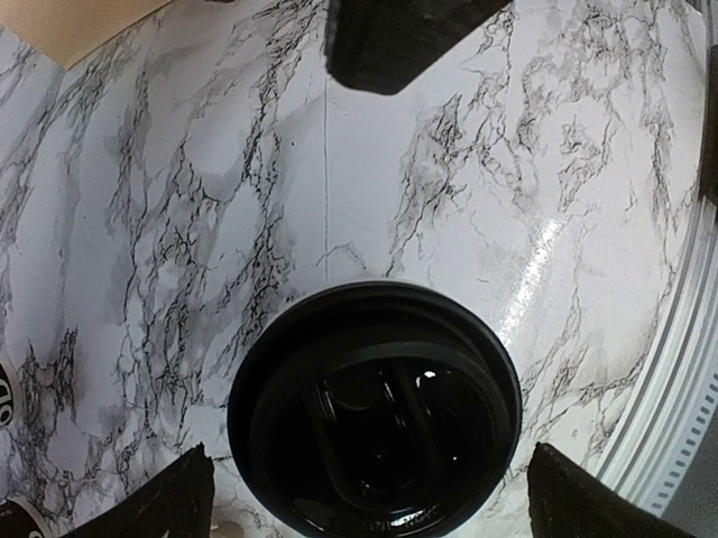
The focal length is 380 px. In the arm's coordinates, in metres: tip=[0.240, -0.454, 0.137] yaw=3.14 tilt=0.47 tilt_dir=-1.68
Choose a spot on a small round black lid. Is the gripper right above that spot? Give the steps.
Small round black lid: at (375, 417)
Spot straight below the gripper: (369, 471)
Offset right in the image ≈ 0.002 m
Offset up in the image ≈ 0.016 m
Image right, in the arm's axes = (cos(yaw), sin(yaw)) = (cos(3.14), sin(3.14)) = (-1.000, 0.002)
Image up, in the arm's axes = (-sin(yaw), cos(yaw)) = (-0.002, -1.000)
Move = offset right × image right + offset up × image up = 0.002 × (-1.000, 0.002) + 0.016 × (-0.002, -1.000) = (-0.002, -0.016) m
Target = tip + move = (0.240, -0.454) + (-0.002, -0.016) = (0.238, -0.470) m
Distance to move = √((-0.002)² + (-0.016)²) = 0.016 m
Lined up (within 0.02 m)? 0.016 < 0.02, so yes
